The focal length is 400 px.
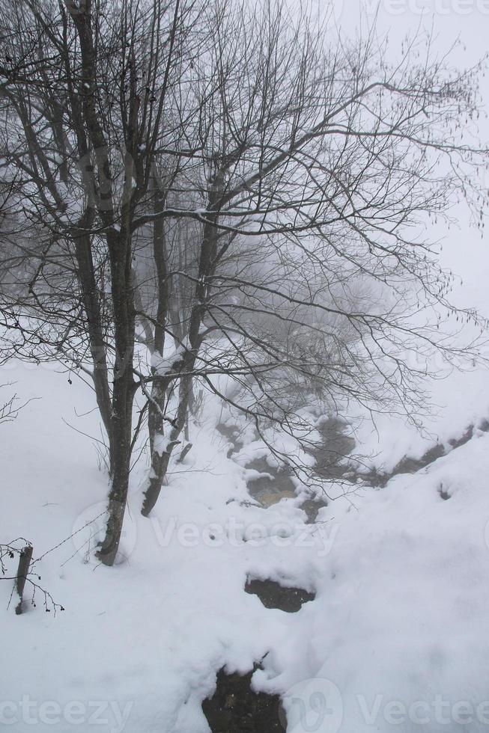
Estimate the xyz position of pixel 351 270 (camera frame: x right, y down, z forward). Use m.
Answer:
(1.20, -1.08, 4.47)

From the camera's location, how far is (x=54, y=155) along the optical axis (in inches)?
207

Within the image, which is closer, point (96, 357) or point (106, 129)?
point (106, 129)

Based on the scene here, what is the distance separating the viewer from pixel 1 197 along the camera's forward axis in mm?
4406

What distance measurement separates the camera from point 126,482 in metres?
4.18

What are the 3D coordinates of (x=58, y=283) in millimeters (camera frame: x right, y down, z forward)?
(-2775, -1232, 5934)

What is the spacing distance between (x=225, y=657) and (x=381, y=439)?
724 cm

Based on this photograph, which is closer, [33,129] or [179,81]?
[179,81]

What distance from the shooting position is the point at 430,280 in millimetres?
4168

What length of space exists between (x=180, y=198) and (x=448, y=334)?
12.1ft

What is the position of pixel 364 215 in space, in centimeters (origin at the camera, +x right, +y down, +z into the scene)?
(112, -141, 373)

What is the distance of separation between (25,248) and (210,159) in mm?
2140

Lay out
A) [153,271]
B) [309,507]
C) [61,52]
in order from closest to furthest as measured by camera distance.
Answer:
[61,52], [153,271], [309,507]

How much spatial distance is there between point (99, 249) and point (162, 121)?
1554 millimetres

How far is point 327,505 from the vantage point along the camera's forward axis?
24.5 feet

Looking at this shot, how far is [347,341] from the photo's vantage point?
478cm

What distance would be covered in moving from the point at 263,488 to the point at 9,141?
7.47 metres

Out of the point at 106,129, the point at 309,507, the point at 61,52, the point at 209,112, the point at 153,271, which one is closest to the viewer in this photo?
the point at 61,52

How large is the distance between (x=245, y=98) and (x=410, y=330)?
2.91 metres

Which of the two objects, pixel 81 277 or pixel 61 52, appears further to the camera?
pixel 81 277

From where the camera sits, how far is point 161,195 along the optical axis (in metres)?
4.27

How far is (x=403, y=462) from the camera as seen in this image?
899 cm

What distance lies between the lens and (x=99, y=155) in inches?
138
